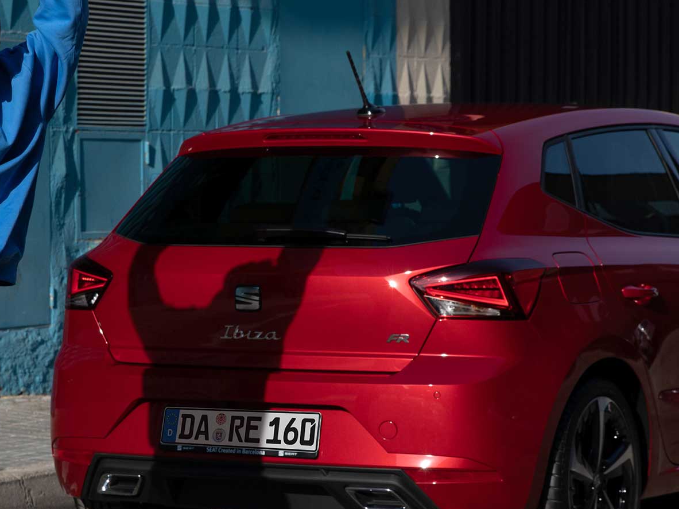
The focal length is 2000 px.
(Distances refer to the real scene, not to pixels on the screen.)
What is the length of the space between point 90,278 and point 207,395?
59cm

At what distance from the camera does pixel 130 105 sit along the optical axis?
37.0 feet

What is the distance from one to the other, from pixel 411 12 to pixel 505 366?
7.60m

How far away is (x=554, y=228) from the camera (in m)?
6.22

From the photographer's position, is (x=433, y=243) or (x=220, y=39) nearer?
(x=433, y=243)

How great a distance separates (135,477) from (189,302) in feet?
1.88

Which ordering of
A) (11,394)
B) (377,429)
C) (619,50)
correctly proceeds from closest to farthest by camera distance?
(377,429)
(11,394)
(619,50)

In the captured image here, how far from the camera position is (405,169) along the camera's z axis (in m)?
6.21

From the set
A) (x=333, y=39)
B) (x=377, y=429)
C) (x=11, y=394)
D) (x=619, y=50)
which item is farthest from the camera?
(x=619, y=50)

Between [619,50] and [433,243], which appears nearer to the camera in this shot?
[433,243]

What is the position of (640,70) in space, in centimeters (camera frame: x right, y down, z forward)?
(240, -147, 1588)

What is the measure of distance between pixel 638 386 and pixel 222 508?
1425 mm

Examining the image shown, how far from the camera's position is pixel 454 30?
13.6 meters

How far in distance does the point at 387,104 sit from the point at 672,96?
3.65 metres

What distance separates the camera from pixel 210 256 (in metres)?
6.17

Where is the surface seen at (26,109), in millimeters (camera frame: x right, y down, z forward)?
(-806, -373, 5160)

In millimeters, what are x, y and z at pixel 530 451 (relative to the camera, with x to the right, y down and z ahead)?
(568, 587, 5916)

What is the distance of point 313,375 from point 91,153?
5.35 metres

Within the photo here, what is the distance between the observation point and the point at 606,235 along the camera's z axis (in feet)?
21.2

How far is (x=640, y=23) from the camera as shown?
1586 centimetres

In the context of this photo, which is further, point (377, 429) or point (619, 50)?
point (619, 50)

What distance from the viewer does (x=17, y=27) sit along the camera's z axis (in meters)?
10.6

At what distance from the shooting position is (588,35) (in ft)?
49.8
